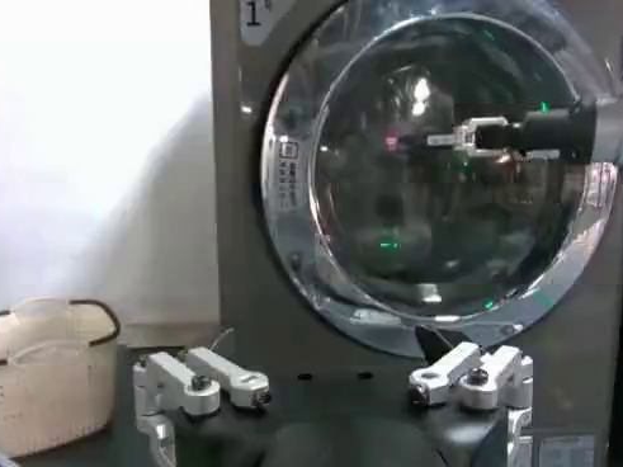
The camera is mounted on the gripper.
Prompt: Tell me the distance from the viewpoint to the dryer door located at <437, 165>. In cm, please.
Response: about 64.6 centimeters

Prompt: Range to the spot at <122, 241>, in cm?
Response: about 147.5 centimeters

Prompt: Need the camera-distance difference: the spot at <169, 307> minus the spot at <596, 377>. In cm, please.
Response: about 80.5 centimeters

